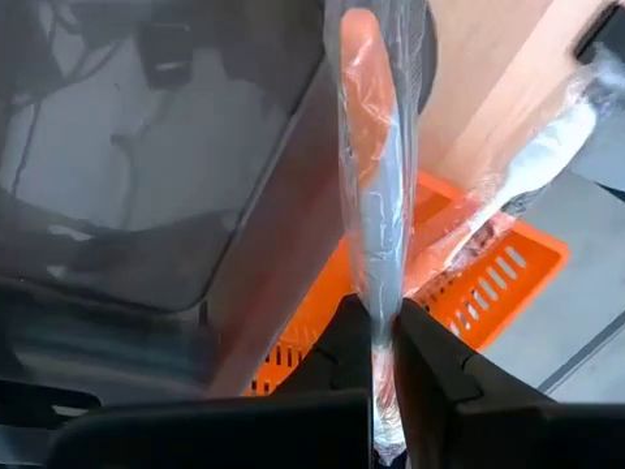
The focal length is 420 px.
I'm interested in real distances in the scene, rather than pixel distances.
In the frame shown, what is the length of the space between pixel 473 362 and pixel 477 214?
10.4cm

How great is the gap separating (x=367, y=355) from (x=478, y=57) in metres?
0.162

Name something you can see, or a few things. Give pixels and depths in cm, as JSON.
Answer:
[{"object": "handle", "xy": [378, 319], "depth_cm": 9.0}, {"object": "wrapped orange-pink toothbrush", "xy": [371, 156], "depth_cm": 8.8}, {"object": "orange basket", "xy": [495, 279], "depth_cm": 19.8}]

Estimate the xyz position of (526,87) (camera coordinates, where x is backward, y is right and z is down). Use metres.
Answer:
(-0.193, 0.102, -0.069)

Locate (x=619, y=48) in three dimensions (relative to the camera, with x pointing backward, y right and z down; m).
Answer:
(-0.180, 0.139, -0.084)

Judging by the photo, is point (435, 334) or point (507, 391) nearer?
point (507, 391)

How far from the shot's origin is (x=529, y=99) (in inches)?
7.72

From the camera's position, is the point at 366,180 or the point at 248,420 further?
the point at 366,180

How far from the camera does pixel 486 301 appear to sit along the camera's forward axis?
20.1 cm

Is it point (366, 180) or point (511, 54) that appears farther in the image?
point (511, 54)

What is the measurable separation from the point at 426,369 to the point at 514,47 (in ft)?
0.561

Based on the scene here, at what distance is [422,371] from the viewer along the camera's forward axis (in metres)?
0.071

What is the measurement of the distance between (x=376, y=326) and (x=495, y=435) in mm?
46

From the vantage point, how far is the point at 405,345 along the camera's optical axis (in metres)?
0.082

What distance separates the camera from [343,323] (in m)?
0.087

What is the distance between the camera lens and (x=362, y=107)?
3.41 inches

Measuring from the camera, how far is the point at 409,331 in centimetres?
8.2

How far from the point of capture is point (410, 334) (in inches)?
3.19
